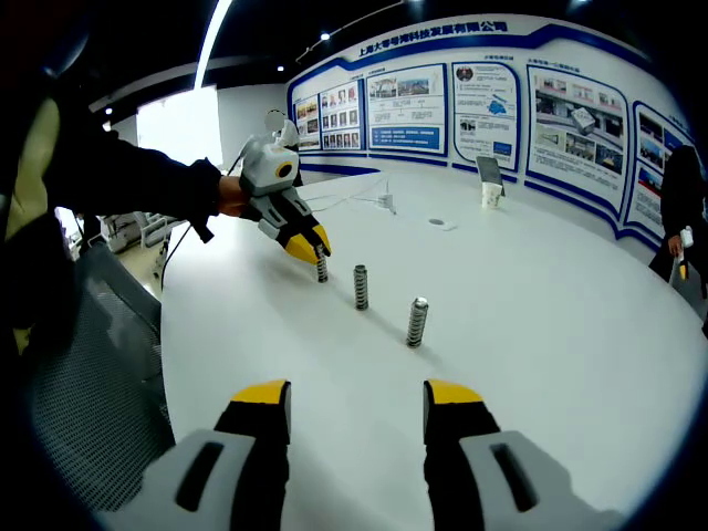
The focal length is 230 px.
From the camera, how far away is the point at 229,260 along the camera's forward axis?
0.405 m

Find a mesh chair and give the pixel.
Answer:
[77, 375]

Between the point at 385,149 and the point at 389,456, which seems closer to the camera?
the point at 389,456

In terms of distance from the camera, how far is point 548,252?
1.311ft

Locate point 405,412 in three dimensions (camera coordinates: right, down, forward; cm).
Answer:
(4.0, 11.6, 16.8)

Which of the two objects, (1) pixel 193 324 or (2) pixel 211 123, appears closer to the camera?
(1) pixel 193 324

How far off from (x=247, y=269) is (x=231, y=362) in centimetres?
20.1

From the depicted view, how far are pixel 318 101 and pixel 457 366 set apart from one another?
4144 millimetres

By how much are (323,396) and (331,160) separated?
382.9 cm

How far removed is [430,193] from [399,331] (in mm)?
691

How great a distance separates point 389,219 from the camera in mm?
549

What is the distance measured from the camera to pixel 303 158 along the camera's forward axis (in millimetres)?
4065

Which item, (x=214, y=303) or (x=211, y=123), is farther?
(x=211, y=123)

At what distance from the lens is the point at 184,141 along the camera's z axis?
2759mm

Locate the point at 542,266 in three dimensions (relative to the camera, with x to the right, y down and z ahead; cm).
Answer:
(36.2, -1.5, 35.3)

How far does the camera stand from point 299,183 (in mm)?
2551

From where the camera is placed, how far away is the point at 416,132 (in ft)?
6.973

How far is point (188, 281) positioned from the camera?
345mm
